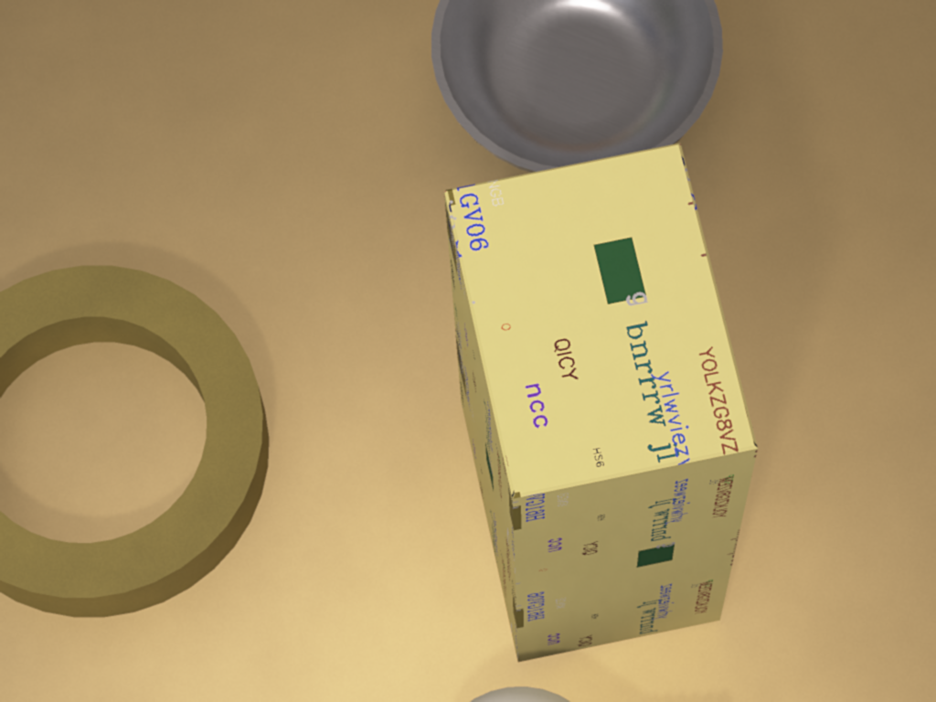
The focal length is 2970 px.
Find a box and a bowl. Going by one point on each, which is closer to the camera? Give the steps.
Box: pixel (599, 398), depth ~ 78.3 cm
Bowl: pixel (575, 74), depth ~ 100.7 cm
Depths: 78.3 < 100.7
Answer: box
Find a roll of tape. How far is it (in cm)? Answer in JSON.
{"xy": [219, 473], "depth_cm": 94.1}
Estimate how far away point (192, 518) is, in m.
0.936
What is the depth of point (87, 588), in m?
0.929
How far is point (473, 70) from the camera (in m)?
1.002
